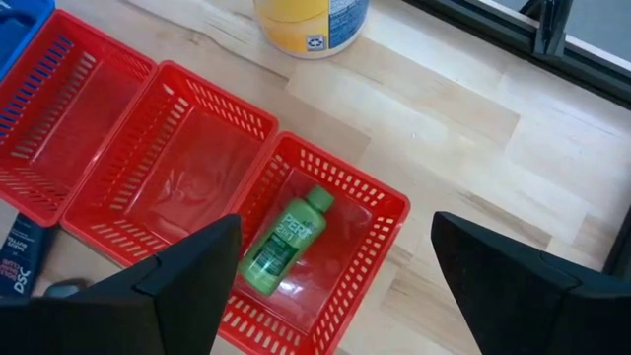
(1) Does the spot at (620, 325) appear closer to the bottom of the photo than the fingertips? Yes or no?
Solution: Yes.
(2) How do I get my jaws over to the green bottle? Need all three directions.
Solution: 4.4 cm to the left, then 9.5 cm down, then 12.5 cm forward.
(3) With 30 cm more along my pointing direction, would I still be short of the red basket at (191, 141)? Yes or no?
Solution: No.
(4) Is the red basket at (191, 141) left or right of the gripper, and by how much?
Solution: 12.7 cm to the left.
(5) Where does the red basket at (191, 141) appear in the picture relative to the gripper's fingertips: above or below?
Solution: Above.
